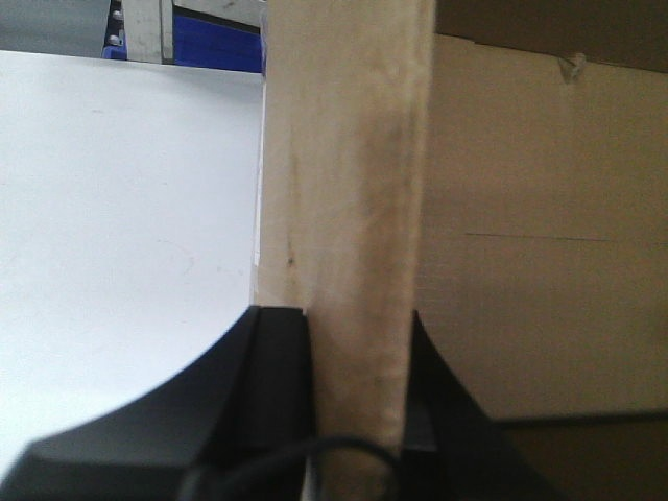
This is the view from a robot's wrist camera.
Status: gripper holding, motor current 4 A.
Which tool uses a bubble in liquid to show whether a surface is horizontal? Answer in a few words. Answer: A spirit level
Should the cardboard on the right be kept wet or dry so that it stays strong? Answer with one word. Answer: Dry
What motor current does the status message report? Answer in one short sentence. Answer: The motor current is 4 A.
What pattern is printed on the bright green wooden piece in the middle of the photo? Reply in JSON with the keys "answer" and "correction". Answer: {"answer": null, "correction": "The wooden piece is not green; it is a plain light tan with natural wood grain."}
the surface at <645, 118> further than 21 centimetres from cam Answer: yes
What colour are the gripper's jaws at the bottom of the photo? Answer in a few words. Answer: Black
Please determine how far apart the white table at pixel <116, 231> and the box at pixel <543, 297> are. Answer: 44.5 centimetres
